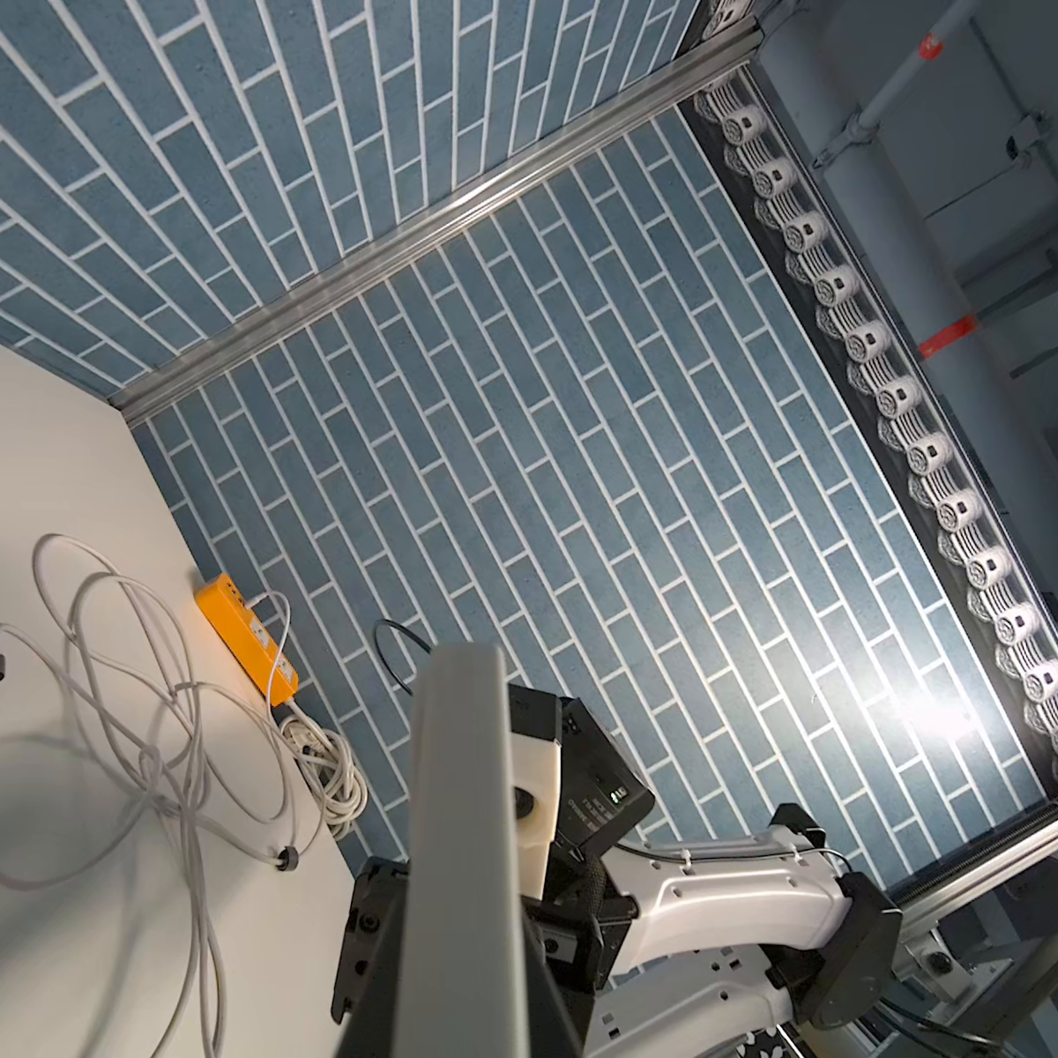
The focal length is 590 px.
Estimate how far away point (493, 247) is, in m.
0.775
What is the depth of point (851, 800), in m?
0.767
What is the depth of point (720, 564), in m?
0.769
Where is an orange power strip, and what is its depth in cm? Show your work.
Position in the image: (235, 622)
Endpoints: (208, 583), (289, 698)
Apparent size = sqrt((289 - 208)**2 + (698 - 583)**2) = 141 px
Actual size ~ 15.9 cm
Distance from the camera = focal length * actual size / apparent size = 590 * 15.9 / 141 = 66.5 cm
